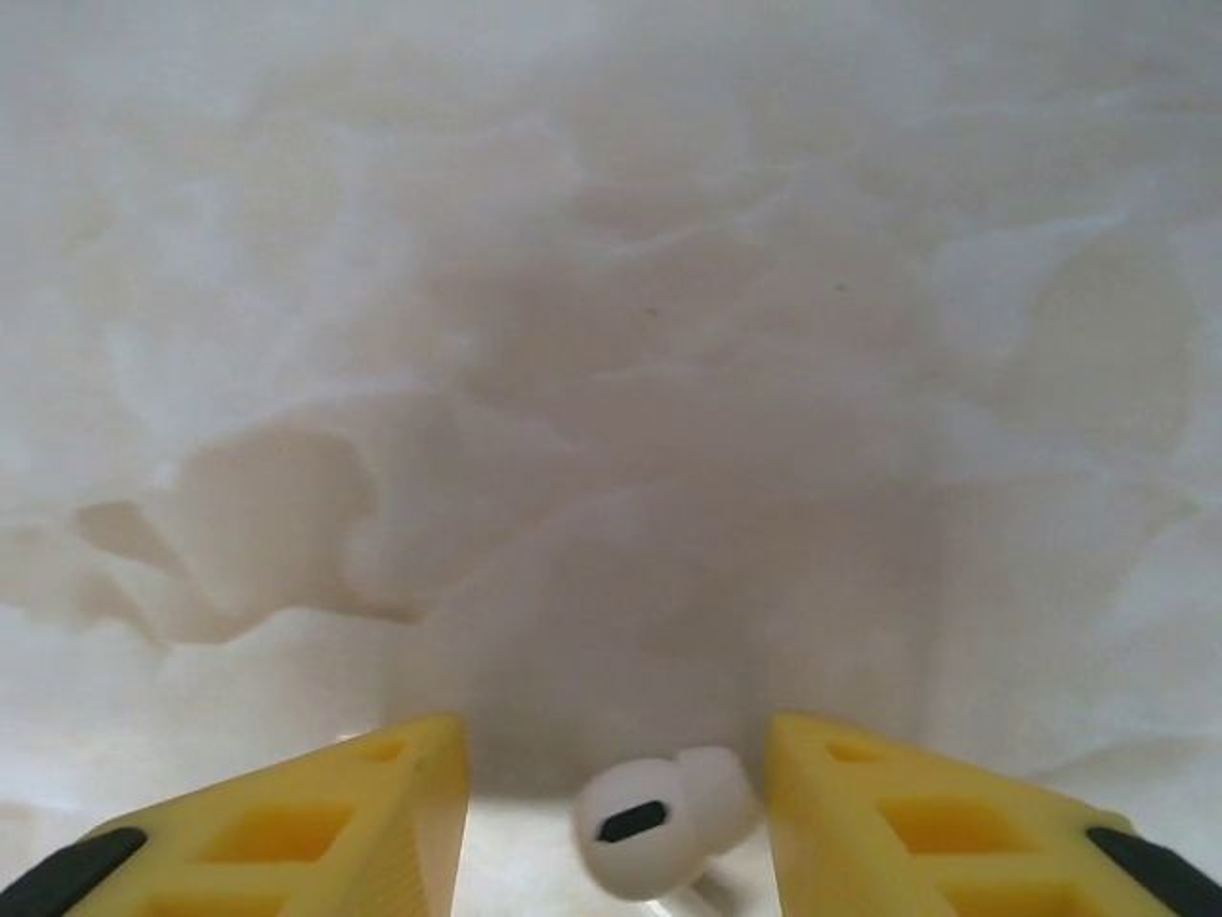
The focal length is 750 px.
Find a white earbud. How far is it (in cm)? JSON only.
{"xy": [653, 824], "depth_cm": 8.7}
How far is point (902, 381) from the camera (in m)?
0.087
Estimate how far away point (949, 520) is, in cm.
8.9
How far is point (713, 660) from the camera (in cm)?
9.4
